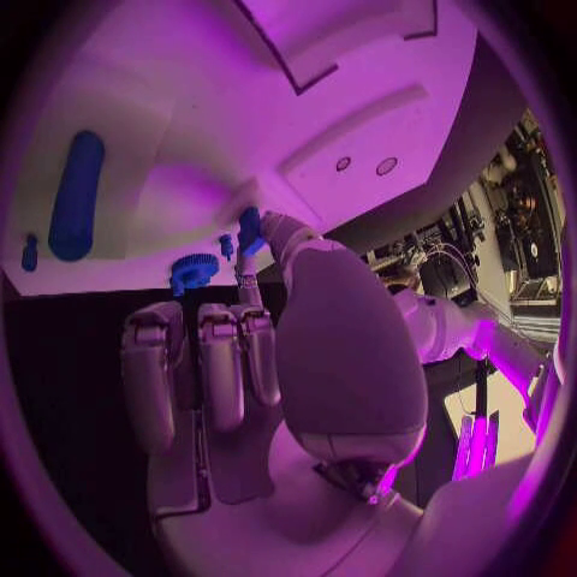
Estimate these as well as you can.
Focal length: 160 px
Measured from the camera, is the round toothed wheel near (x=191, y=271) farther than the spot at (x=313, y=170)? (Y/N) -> Y
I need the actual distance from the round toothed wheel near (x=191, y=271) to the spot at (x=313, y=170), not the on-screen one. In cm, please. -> 15.8 centimeters or so.
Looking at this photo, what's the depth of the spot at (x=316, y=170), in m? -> Looks like 0.108 meters.
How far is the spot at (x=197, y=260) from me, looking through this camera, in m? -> Estimated at 0.171 meters.
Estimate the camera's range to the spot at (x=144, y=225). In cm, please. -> It's about 9.5 centimeters away.
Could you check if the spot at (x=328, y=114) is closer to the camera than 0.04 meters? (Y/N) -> N
